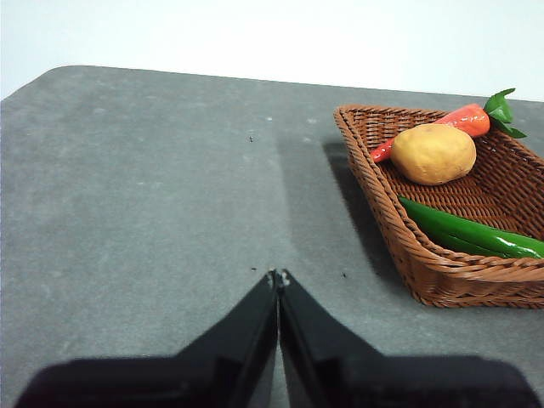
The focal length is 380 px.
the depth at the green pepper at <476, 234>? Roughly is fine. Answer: Approx. 31cm
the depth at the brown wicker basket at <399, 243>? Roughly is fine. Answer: Approx. 27cm
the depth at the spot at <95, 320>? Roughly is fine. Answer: Approx. 25cm
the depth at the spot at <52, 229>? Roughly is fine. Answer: Approx. 31cm
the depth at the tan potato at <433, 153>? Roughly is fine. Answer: Approx. 39cm
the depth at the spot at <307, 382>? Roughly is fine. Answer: Approx. 8cm
